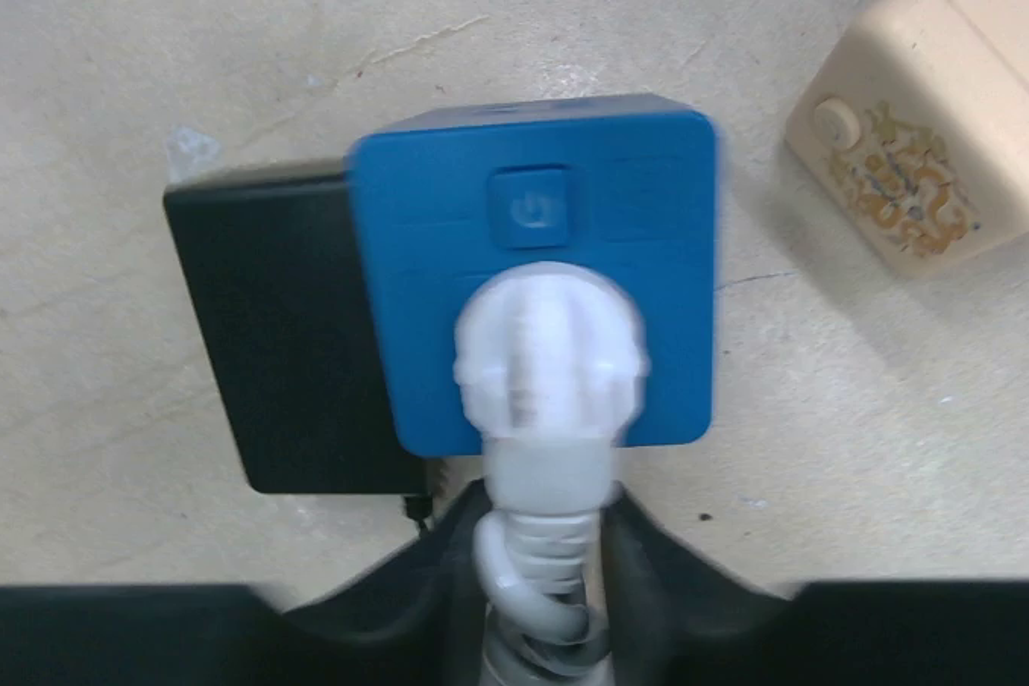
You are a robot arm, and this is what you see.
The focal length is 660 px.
Which of the beige cube adapter at pixel [979, 102] or the power button at pixel [527, 190] does not have the other one to its left, from the camera's view? Format: JSON
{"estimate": "the power button"}
Suppose a light puff of air blows the beige cube adapter at pixel [979, 102] slightly toward the camera's left. Do the beige cube adapter at pixel [979, 102] and the blue cube socket at pixel [572, 181] end up closer together or further apart? Format: JSON
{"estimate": "closer together"}
